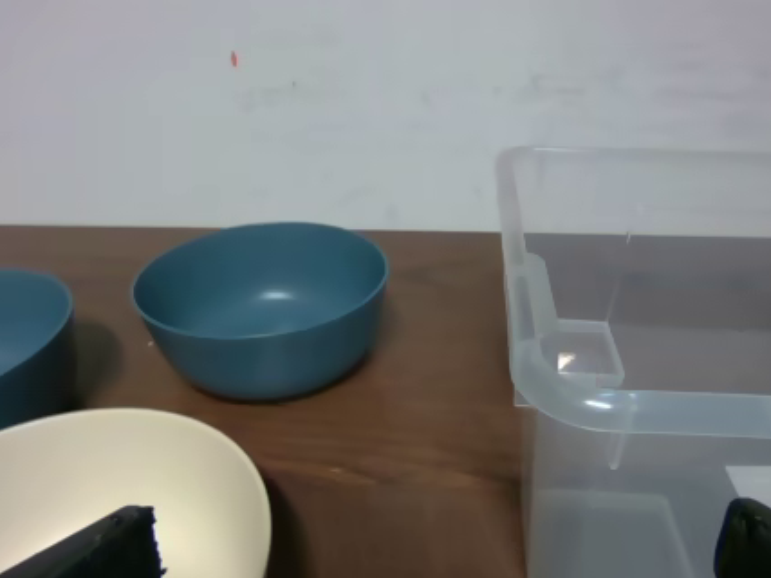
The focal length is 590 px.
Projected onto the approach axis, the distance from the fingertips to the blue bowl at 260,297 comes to 36.4 cm.
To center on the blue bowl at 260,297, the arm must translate left.
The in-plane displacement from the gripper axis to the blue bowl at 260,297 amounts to 13.3 cm to the left and 11.6 cm down.
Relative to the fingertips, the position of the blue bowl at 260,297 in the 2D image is higher.
